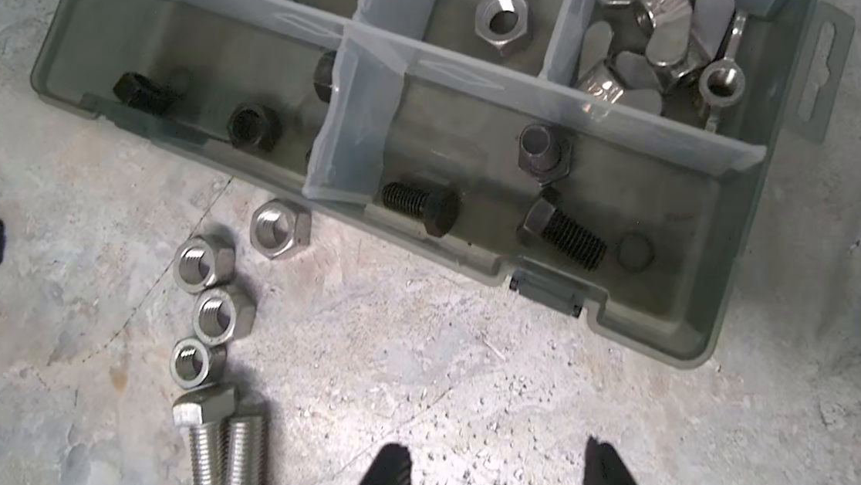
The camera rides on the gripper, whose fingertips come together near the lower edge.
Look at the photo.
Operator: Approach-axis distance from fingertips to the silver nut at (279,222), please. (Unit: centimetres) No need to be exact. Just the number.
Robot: 15
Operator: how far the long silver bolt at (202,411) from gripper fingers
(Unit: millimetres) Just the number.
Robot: 181
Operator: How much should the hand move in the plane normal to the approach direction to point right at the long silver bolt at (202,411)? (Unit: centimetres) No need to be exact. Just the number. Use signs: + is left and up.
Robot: [12, -10]
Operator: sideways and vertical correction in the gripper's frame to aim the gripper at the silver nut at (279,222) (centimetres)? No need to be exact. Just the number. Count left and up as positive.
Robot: [10, -4]
